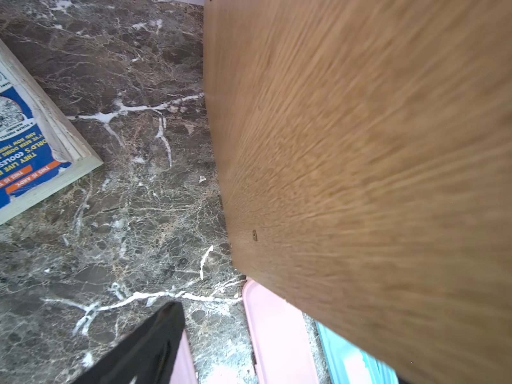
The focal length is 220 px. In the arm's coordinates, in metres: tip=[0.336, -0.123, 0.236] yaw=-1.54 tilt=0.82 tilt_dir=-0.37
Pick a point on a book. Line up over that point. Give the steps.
Book: at (38, 155)
Where the gripper would land: (222, 273)
Offset right in the picture ≈ -0.203 m
Offset up in the picture ≈ 0.121 m
Picture right, in the arm's axes = (cos(yaw), sin(yaw)) = (cos(-1.54), sin(-1.54)) = (0.031, -1.000)
Picture up, in the arm's axes = (-sin(yaw), cos(yaw)) = (1.000, 0.031)
Move = offset right × picture right + offset up × picture up = -0.203 × (0.031, -1.000) + 0.121 × (1.000, 0.031) = (0.115, 0.207) m
Target = tip + move = (0.336, -0.123) + (0.115, 0.207) = (0.451, 0.084) m
Distance to move = √(0.115² + 0.207²) = 0.237 m
Lined up before the move (within 0.02 m)? 0.237 ≥ 0.02, so no
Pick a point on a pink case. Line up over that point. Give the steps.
Pink case: at (276, 324)
Where the gripper would land: (222, 273)
Offset right in the picture ≈ 0.076 m
Offset up in the picture ≈ -0.063 m
Picture right, in the arm's axes = (cos(yaw), sin(yaw)) = (cos(-1.54), sin(-1.54)) = (0.031, -1.000)
Picture up, in the arm's axes = (-sin(yaw), cos(yaw)) = (1.000, 0.031)
Move = offset right × picture right + offset up × picture up = 0.076 × (0.031, -1.000) + (-0.063) × (1.000, 0.031) = (-0.061, -0.078) m
Target = tip + move = (0.336, -0.123) + (-0.061, -0.078) = (0.275, -0.201) m
Distance to move = √((-0.061)² + (-0.078)²) = 0.099 m
Lined up before the move (within 0.02 m)? 0.099 ≥ 0.02, so no
